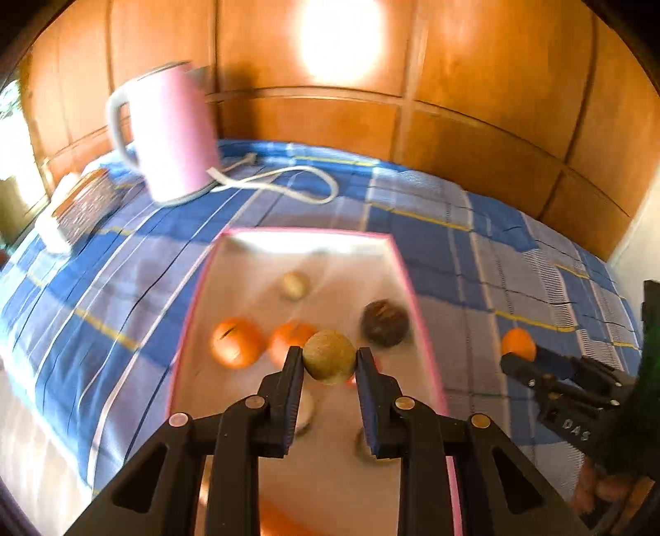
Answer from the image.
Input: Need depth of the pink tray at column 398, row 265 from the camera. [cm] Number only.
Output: 24.6
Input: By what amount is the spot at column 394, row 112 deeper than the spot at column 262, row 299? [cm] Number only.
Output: 14.3
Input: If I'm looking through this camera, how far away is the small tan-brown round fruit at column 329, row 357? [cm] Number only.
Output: 10.7
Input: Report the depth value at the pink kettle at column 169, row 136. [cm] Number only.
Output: 27.7
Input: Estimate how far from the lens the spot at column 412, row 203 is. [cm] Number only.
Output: 37.6
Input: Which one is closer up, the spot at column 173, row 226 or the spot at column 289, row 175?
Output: spot at column 173, row 226
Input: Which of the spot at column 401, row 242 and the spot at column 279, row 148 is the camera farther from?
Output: spot at column 279, row 148
